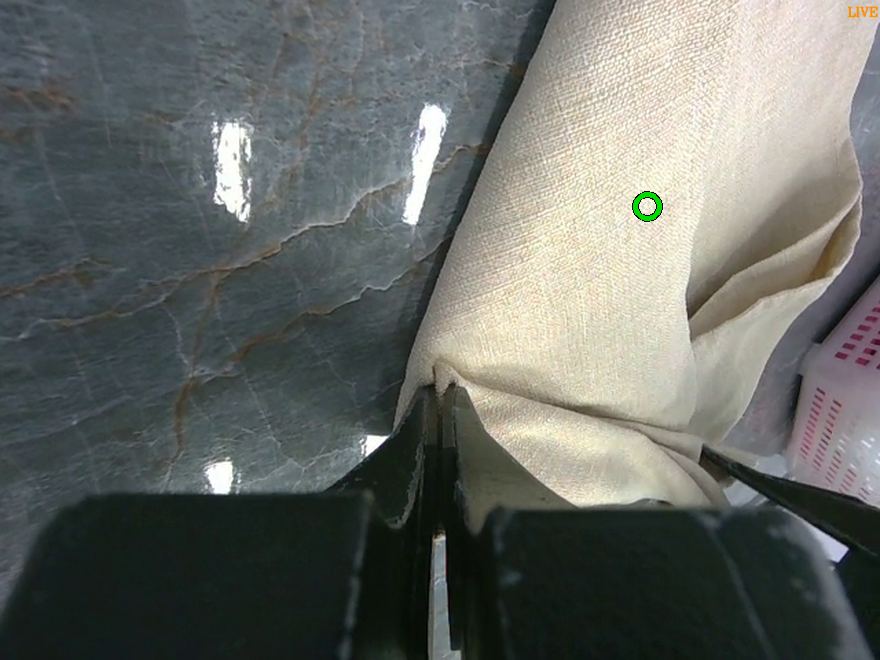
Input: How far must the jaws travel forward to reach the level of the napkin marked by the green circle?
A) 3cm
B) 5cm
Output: B
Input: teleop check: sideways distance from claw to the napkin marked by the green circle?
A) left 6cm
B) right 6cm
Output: B
